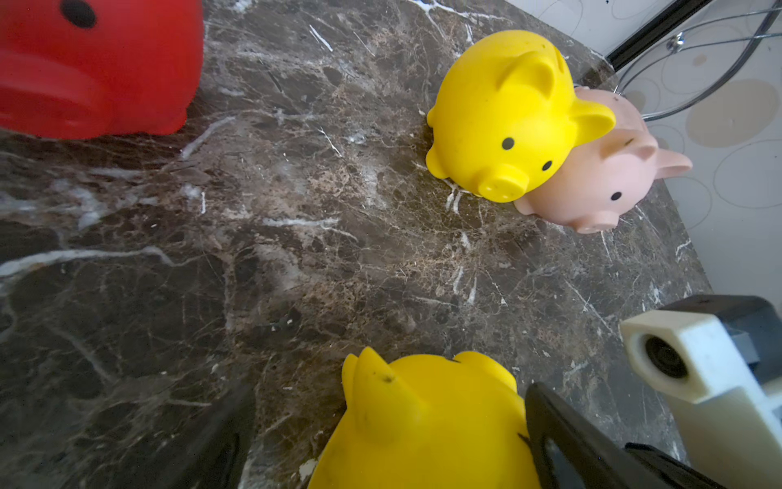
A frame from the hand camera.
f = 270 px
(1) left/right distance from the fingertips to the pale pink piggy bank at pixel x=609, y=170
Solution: right by 17.2 centimeters
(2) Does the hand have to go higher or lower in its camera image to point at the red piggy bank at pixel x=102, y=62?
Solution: up
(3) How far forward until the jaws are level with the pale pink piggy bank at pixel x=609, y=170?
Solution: around 15.1 centimeters
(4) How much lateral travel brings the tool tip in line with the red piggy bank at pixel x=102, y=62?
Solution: left by 9.8 centimeters
